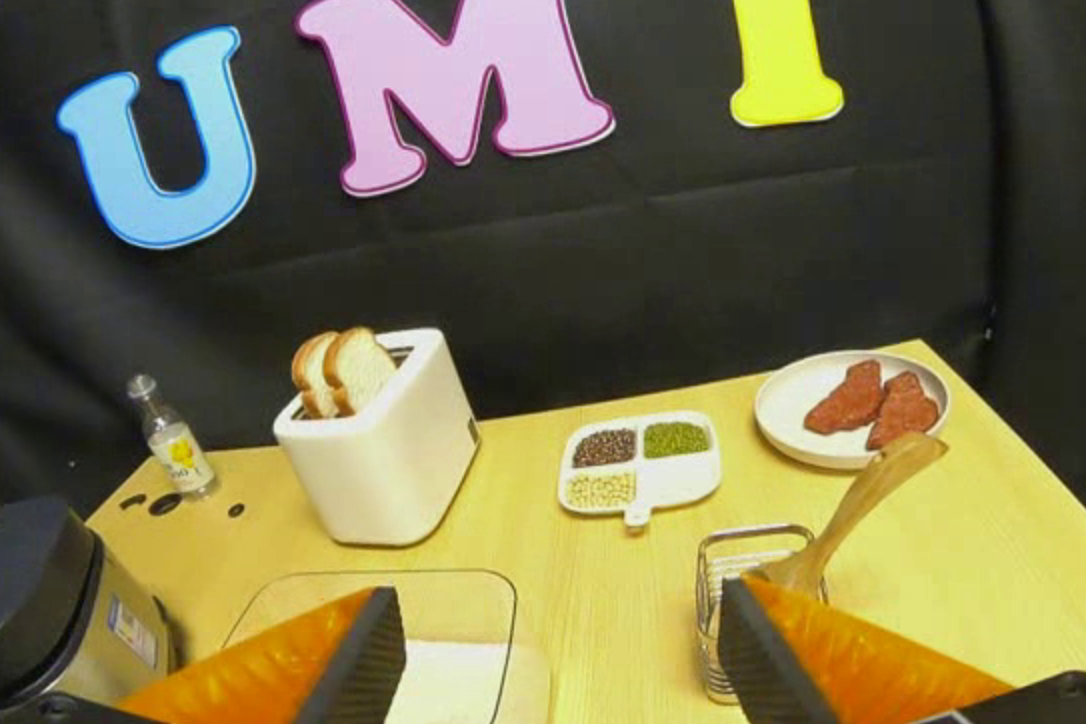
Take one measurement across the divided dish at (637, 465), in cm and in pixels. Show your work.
True size ≈ 15.8 cm
Edges: (558, 481), (721, 461)
Size in the image = √((721 - 558)² + (481 - 461)²) = 164 px
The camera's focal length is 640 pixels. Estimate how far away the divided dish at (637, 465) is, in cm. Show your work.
Distance = focal length × true size / size in the image = 640 × 15.8 / 164 = 61.7 cm
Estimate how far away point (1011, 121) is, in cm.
75.0
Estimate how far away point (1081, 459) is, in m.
0.74
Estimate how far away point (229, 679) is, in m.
0.09
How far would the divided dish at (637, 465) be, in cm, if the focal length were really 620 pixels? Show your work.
Distance = focal length × true size / size in the image = 620 × 15.8 / 164 = 59.7 cm
